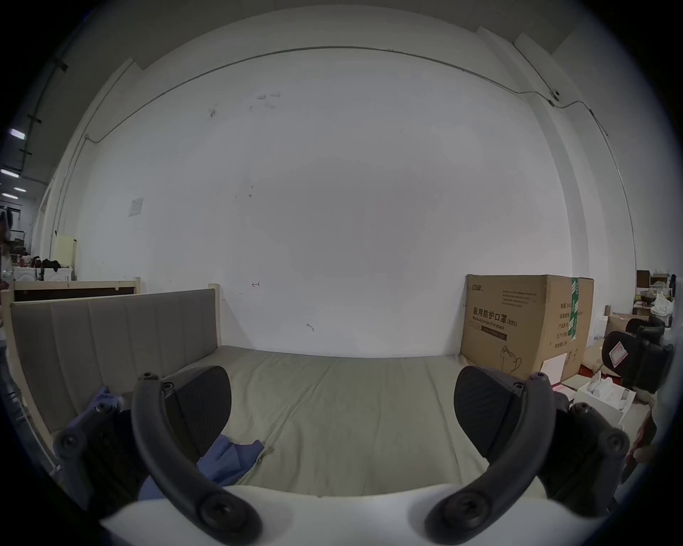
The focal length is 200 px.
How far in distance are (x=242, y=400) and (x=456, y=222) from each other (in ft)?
4.658

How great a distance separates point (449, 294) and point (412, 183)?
0.713 meters

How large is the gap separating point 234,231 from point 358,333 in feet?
3.149

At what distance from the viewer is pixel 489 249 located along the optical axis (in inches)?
42.94

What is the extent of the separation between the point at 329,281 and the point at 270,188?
26.49 inches

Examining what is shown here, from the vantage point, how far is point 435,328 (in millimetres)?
1100

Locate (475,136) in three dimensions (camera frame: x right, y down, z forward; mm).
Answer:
(1023, -1059, 1092)

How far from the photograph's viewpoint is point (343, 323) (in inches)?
43.53

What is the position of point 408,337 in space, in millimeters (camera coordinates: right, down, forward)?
(390, 369, 1100)

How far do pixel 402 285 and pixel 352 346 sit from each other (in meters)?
0.449

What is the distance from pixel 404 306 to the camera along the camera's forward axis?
1.105 meters

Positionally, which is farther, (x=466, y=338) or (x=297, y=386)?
(x=466, y=338)

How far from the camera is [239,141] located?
1.134 meters

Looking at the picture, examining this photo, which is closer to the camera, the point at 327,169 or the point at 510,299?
the point at 510,299

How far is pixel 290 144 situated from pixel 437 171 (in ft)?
3.202

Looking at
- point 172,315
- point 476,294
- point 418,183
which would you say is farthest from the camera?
point 418,183

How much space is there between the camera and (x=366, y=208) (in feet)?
3.660

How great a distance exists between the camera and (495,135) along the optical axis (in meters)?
1.079

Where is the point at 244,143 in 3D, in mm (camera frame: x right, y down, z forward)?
(-693, -930, 1133)

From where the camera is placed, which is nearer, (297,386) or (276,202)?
(297,386)

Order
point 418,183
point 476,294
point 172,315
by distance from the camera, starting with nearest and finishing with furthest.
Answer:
point 172,315 → point 476,294 → point 418,183

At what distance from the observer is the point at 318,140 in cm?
112.6

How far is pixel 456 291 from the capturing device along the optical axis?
1103mm
